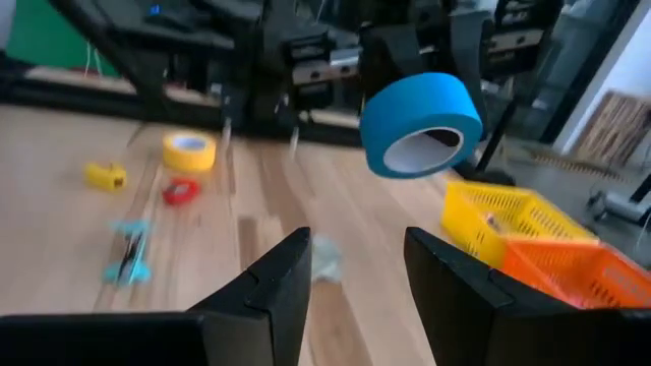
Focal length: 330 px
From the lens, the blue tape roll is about 5.8 in away.
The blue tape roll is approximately 2.2 in in width.
